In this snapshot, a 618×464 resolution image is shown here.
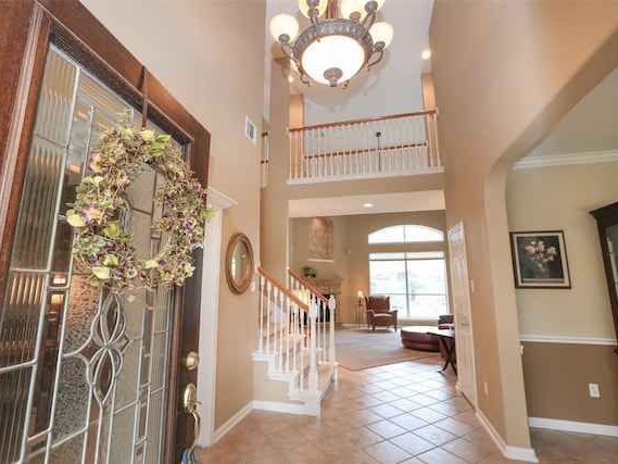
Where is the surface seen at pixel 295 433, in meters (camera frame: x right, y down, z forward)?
(-0.13, 1.92, 2.94)

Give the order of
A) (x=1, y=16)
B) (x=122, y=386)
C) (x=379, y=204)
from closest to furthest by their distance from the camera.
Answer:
(x=1, y=16) < (x=122, y=386) < (x=379, y=204)

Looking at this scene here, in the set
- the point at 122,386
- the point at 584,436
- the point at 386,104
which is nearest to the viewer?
the point at 122,386

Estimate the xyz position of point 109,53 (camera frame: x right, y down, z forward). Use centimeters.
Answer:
(-65, -58, 97)

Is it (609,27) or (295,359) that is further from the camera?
(295,359)

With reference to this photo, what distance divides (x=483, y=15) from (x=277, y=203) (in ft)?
12.4

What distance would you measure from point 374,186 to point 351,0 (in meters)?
3.04

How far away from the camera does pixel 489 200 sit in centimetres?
285

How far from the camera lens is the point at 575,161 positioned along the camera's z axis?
327 cm

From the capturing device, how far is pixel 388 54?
19.1 feet

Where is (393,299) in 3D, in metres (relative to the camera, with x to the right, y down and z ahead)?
(2.79, 2.23, 10.29)

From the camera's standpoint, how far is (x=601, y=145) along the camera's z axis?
305 centimetres

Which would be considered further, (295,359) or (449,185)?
(449,185)

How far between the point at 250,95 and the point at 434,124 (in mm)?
3269

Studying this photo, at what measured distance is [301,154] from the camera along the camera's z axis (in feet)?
18.9

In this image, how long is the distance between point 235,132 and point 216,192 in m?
0.95

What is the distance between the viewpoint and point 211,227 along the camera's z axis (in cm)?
291

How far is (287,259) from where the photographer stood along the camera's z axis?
5.20 metres

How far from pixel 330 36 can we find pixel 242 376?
332 cm

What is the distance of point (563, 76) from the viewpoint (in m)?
1.63

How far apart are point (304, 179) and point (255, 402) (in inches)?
142

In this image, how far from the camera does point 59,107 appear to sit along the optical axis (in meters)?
0.87

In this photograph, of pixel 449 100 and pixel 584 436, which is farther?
pixel 449 100
